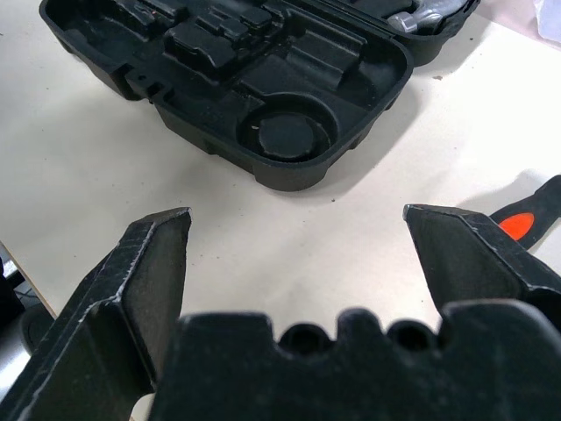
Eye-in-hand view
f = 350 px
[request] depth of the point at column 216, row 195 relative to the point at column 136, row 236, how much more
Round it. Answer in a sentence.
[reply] It's 13 cm farther away.
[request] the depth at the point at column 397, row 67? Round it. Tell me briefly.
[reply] Roughly 22 cm from the viewpoint.
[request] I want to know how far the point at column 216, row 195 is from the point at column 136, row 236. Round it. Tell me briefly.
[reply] Around 13 cm.
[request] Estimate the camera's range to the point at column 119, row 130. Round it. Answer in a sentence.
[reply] It's roughly 22 cm from the lens.
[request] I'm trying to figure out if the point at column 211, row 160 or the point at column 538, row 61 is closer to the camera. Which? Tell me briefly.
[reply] The point at column 211, row 160.
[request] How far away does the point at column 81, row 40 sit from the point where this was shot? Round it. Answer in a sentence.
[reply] I'd say 24 cm.
